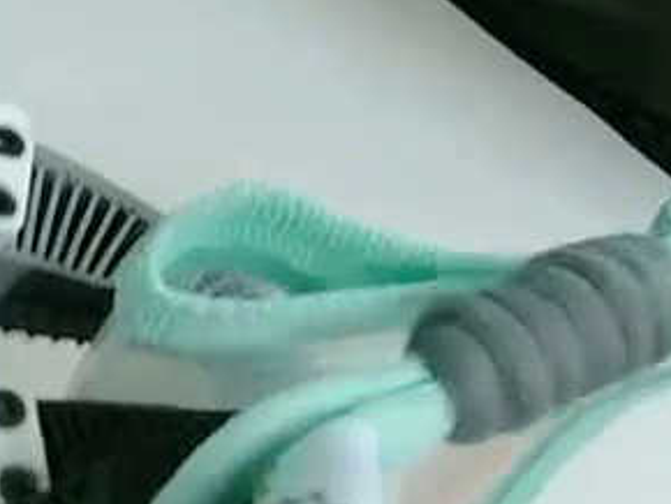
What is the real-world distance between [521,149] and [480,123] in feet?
0.074

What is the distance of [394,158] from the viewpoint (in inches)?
18.28

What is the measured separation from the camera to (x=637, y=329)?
0.137m

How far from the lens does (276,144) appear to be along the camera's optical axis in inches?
17.34

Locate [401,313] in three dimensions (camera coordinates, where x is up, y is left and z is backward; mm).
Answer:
(-8, -8, -136)

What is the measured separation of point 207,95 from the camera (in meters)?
0.438

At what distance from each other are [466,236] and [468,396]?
0.336 m

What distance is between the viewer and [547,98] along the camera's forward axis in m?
0.529

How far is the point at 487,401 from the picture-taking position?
12.4 cm

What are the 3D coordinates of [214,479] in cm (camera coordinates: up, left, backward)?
(-2.5, 1.3, -11.1)

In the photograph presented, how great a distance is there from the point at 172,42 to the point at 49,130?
0.079m

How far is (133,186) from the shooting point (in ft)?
1.299

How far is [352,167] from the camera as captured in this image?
1.481 ft

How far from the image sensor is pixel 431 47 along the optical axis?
51.5 cm

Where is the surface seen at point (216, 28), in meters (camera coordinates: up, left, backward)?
(0.098, 0.052, -0.462)

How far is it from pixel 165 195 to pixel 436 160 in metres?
0.133
